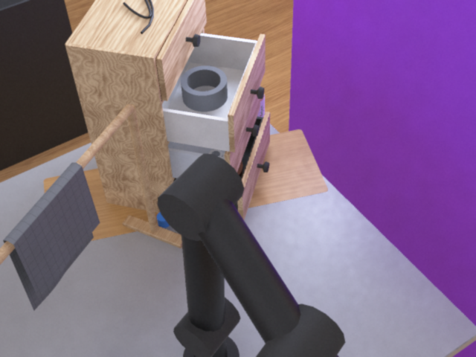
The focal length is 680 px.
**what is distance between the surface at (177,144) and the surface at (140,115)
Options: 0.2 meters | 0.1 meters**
0.2 meters

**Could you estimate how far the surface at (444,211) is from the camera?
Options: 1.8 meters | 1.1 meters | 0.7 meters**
1.8 meters

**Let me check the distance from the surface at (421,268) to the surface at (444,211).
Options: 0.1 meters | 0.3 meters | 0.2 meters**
0.3 meters

